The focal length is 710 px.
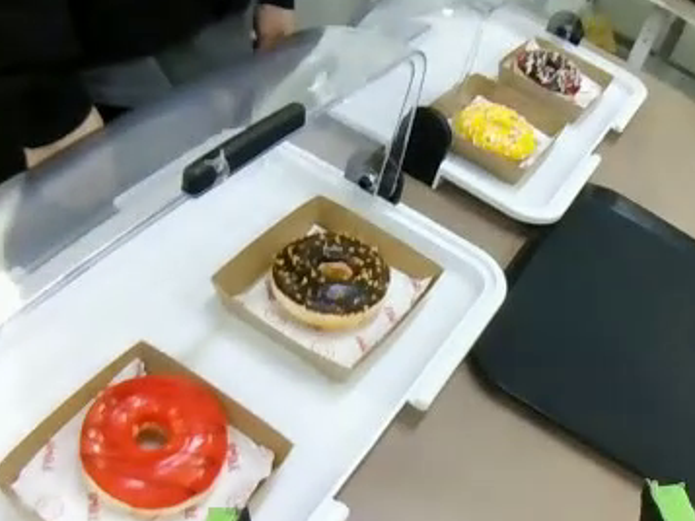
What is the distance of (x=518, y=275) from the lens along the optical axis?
64.0 centimetres

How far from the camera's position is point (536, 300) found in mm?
621

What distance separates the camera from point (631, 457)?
516 millimetres

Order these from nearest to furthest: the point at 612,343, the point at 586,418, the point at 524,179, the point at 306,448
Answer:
the point at 306,448 < the point at 586,418 < the point at 612,343 < the point at 524,179

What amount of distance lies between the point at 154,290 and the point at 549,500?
34.0 centimetres

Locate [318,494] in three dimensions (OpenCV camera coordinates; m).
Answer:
(-0.021, 0.152, 0.443)

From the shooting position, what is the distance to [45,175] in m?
0.359

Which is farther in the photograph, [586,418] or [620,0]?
[620,0]

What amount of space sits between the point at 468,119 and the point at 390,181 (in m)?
0.184

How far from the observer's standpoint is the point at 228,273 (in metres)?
0.534

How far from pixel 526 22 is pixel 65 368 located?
2.763ft

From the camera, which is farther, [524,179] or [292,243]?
[524,179]

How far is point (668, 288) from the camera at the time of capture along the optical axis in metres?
0.674

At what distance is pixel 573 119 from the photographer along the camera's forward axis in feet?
2.780

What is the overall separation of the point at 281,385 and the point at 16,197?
23.5 cm

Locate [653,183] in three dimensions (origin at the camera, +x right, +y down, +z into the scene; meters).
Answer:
(0.372, -0.098, 0.807)

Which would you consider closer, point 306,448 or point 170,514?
point 170,514

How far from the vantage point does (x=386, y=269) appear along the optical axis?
0.571m

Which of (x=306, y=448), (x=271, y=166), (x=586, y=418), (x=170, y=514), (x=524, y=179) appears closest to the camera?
(x=170, y=514)

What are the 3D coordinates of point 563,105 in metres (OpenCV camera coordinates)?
(0.269, -0.198, 0.848)

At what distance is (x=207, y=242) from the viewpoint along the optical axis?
0.587 meters

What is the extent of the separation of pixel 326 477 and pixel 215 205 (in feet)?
0.906
